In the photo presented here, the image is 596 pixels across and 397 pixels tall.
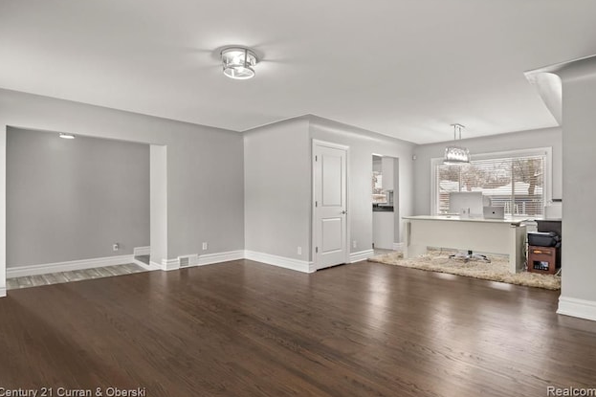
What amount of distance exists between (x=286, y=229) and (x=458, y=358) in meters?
3.57

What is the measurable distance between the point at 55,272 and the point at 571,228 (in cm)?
684

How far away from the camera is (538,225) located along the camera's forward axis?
5.52 meters

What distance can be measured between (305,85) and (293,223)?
2.47 metres

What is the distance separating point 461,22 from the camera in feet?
7.69

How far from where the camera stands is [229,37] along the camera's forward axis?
2.60 m

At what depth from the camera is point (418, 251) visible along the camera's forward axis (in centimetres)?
602

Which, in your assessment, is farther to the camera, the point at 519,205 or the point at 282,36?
the point at 519,205

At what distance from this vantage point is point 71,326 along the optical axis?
3040 millimetres

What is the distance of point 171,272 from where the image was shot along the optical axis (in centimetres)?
523

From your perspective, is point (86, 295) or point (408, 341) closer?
point (408, 341)

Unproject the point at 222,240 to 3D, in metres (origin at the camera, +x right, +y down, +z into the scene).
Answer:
(-1.37, 0.76, 6.07)

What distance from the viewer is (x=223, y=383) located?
209 cm

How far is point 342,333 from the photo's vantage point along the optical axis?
283 cm

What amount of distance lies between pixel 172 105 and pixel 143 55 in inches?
64.3

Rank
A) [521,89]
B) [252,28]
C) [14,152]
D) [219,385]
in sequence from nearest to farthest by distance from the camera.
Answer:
[219,385], [252,28], [521,89], [14,152]

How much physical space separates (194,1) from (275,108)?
255 cm

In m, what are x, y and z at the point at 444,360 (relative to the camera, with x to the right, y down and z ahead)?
(1.03, 1.14, 2.34)

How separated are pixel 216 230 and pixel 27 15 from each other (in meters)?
4.15

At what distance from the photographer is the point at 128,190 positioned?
20.2ft

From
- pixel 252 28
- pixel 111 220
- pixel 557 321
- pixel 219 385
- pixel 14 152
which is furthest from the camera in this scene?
pixel 111 220

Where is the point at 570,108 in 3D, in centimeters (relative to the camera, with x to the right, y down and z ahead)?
(267, -88, 324)

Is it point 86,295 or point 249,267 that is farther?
point 249,267
